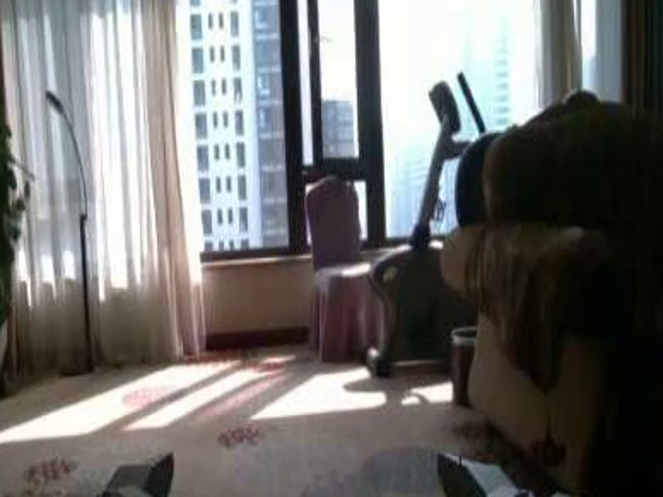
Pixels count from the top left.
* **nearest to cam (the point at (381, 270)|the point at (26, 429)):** point at (26, 429)
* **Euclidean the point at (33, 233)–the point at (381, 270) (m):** 2.37
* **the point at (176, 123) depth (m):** 3.85
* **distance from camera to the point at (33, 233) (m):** 3.66
